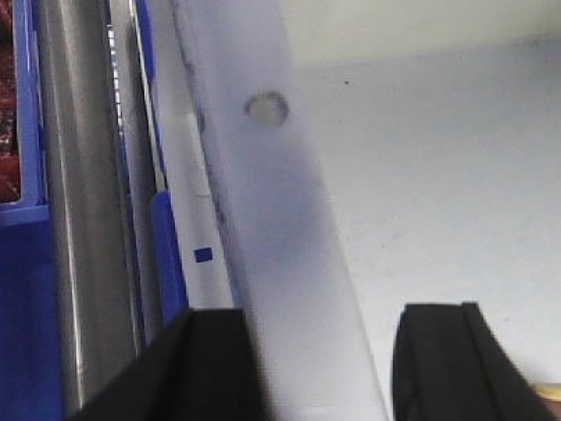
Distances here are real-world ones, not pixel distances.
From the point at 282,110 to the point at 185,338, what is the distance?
40mm

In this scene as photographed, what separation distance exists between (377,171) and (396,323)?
0.078 m

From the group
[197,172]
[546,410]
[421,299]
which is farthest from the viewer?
[421,299]

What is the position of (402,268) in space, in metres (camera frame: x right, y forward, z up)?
(0.060, 0.338, -0.029)

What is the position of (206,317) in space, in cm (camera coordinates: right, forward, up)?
(-1.1, 10.7, -1.6)

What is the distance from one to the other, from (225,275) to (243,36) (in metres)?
0.088

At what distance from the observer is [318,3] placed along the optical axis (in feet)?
1.007

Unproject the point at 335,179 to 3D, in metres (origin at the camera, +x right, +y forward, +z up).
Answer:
(0.028, 0.348, 0.016)

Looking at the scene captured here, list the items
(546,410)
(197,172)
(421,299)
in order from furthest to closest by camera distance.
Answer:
(421,299)
(197,172)
(546,410)

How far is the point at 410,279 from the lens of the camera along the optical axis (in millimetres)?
336

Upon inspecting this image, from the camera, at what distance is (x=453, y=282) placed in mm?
338

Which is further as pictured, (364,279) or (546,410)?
(364,279)

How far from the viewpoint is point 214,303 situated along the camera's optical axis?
7.42 inches

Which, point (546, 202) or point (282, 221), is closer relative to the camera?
point (282, 221)

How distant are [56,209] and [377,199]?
0.165 metres

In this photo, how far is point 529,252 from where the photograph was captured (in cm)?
34.8

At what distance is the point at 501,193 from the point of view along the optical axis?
355mm

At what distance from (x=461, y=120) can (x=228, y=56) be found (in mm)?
272

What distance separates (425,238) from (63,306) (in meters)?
0.182

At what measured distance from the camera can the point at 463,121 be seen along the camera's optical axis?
364mm

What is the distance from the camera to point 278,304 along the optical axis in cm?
10.3

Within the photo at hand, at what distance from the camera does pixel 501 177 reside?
0.358m
